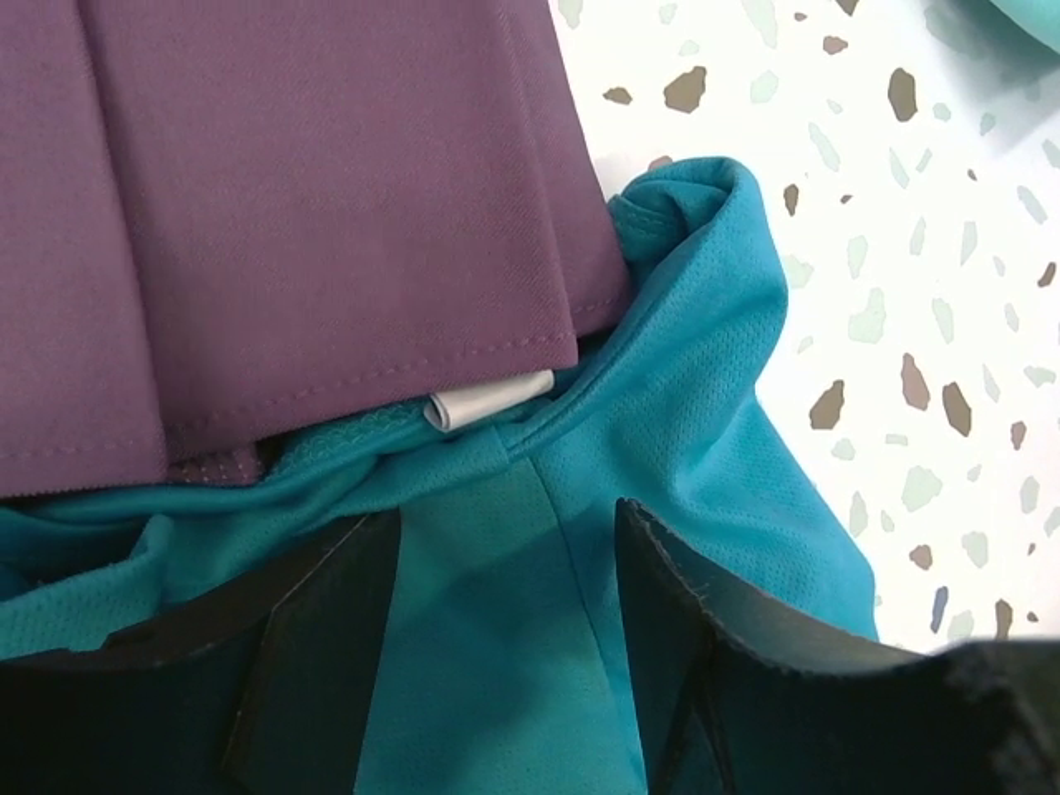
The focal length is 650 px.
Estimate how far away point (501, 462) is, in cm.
13.4
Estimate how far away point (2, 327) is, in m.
0.09
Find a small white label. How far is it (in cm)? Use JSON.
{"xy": [451, 409], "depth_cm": 11.8}
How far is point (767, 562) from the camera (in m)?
0.16
